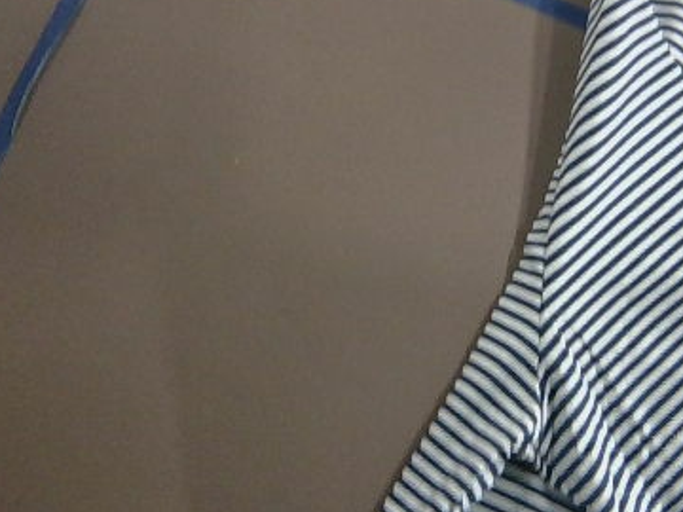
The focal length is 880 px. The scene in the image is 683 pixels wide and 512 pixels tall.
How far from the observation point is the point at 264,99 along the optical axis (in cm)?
36.7

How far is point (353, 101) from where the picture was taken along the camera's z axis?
14.53 inches

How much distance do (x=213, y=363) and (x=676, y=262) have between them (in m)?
0.196

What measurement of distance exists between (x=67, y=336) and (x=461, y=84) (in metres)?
0.189

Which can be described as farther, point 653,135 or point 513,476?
point 653,135

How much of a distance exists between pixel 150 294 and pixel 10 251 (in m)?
0.056

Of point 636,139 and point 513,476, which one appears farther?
point 636,139

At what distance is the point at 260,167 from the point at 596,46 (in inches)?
6.14

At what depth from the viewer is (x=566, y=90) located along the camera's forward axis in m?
0.376

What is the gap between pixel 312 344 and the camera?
354mm

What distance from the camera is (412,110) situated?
0.370 meters

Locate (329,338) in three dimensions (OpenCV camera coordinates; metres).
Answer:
(-0.005, 0.033, 0.355)

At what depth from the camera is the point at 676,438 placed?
35.6 centimetres

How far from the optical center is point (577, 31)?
0.381m

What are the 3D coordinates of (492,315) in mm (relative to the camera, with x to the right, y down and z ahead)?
(62, 24, 360)

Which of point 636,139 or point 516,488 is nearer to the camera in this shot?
point 516,488

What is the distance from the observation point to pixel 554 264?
36.2 cm

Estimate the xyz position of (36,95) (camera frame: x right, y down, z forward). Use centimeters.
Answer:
(-12.1, -6.4, 35.9)

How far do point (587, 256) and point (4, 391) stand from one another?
0.234 m

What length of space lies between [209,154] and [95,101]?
5.0cm

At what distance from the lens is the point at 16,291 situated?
1.143 ft
